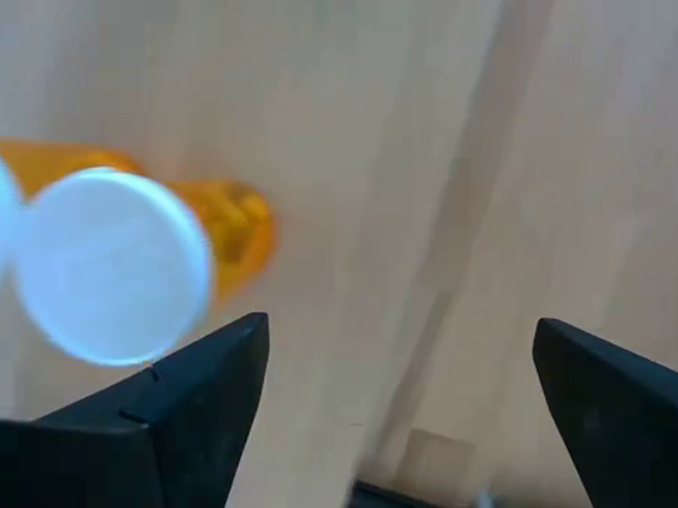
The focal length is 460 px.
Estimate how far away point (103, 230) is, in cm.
10.2
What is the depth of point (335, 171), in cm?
15.7
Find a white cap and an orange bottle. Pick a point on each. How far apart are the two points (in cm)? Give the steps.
White cap: pixel (113, 251), depth ≈ 10.3 cm
Orange bottle: pixel (230, 206), depth ≈ 15.0 cm
Gap across the image ≈ 2.0 cm
Depth gap = 15.0 - 10.3 = 4.7 cm
Total distance = √(gap across the image² + depth gap²) = √(2.0² + 4.7²) = 5.1 cm
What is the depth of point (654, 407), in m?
0.067
